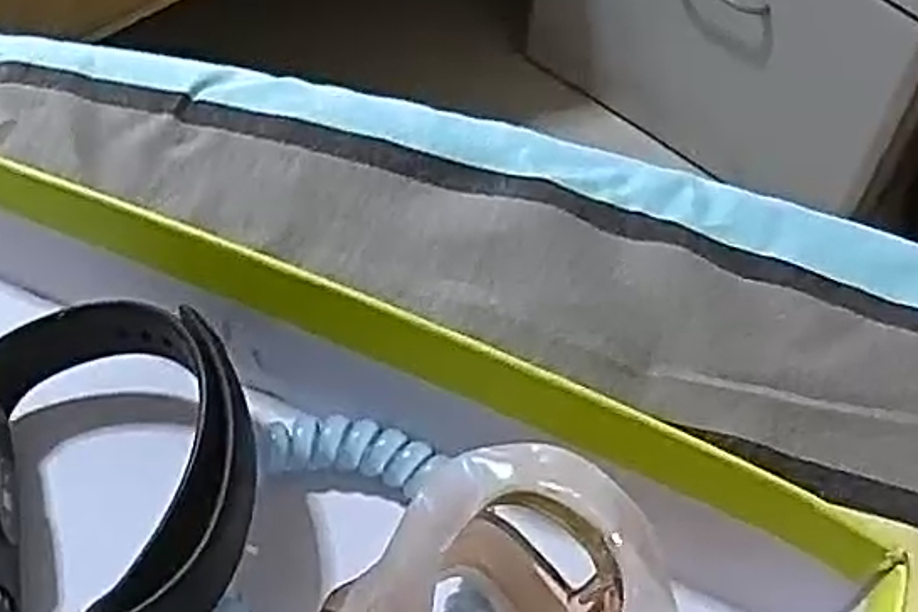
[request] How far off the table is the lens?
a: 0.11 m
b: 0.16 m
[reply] b
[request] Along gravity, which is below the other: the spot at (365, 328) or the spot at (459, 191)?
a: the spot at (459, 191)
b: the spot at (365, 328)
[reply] a
